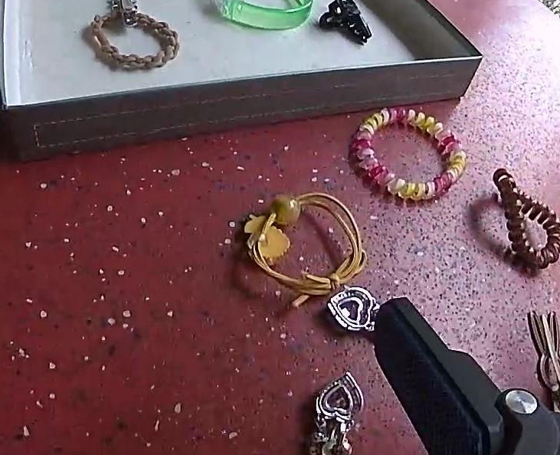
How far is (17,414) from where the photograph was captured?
143 mm

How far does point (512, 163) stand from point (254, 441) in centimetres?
23.3

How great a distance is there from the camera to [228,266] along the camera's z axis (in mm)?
199

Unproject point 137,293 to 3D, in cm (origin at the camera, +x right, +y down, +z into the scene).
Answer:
(-5.6, 2.7, 18.2)

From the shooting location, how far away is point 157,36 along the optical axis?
0.886 ft

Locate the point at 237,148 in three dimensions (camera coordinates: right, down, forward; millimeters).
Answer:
(-21, -40, 237)

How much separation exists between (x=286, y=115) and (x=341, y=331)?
0.119 meters

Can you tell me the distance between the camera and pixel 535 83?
1.179 feet

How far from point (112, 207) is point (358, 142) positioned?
0.134m

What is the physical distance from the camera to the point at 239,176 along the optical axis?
0.228 m

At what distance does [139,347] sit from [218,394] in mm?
35

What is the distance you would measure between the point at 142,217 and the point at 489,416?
166 millimetres

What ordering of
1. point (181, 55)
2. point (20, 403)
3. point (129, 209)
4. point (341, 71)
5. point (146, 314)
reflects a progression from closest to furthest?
1. point (20, 403)
2. point (146, 314)
3. point (129, 209)
4. point (341, 71)
5. point (181, 55)

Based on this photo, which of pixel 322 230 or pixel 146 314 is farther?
pixel 322 230

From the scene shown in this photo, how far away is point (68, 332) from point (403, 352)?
12.5 centimetres

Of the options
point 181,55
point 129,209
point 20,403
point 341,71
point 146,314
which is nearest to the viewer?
point 20,403

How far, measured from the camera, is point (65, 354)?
16.1 cm

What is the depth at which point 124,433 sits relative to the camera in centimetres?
15.1

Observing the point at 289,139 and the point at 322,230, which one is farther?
the point at 289,139

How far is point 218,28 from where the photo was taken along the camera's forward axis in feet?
0.946

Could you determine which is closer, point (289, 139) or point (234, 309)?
point (234, 309)

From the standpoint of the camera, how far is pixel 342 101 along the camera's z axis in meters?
0.258

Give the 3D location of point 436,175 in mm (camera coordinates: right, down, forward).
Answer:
(91, -27, 261)
